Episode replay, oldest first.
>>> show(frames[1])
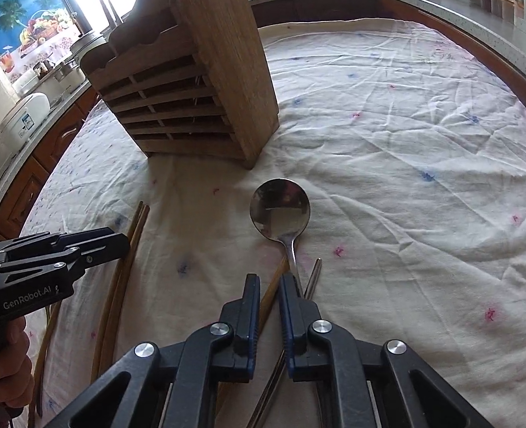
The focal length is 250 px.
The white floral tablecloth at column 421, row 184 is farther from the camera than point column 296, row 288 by 1.0 inches.
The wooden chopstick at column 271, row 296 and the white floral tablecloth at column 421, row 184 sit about 4.5 inches from each other.
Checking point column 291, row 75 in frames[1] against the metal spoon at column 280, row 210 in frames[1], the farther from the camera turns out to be point column 291, row 75 in frames[1].
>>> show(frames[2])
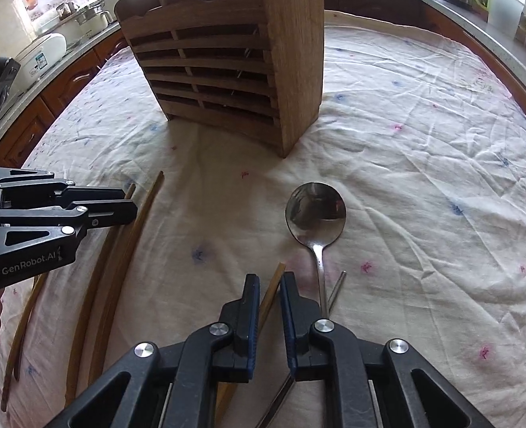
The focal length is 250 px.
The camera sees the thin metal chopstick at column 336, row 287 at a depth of 4.7 inches.
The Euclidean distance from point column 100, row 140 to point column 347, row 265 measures 11.3 inches.
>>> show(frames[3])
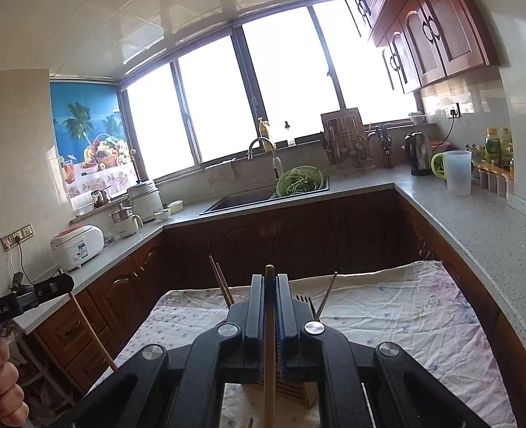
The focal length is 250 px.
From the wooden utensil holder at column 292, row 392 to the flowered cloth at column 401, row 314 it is 10.6 inches.
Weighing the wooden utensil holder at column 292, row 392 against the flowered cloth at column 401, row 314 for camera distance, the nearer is the wooden utensil holder.
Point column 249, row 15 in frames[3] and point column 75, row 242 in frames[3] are 85.0 inches apart.
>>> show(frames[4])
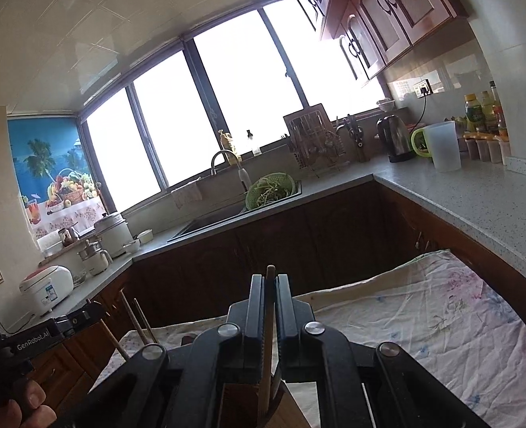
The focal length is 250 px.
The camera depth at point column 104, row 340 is 36.6 inches.
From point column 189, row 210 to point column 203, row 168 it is 14.8 inches.
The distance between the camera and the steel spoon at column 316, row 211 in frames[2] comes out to 5.4 inches.
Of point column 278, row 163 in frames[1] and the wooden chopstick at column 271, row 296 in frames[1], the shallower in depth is the wooden chopstick at column 271, row 296 in frames[1].
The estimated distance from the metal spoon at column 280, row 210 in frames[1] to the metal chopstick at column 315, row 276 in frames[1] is 1.7 inches.
